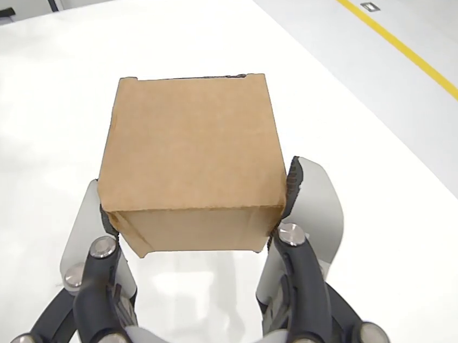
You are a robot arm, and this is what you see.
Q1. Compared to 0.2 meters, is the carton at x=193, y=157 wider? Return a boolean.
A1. False

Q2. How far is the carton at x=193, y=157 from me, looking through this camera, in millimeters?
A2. 106

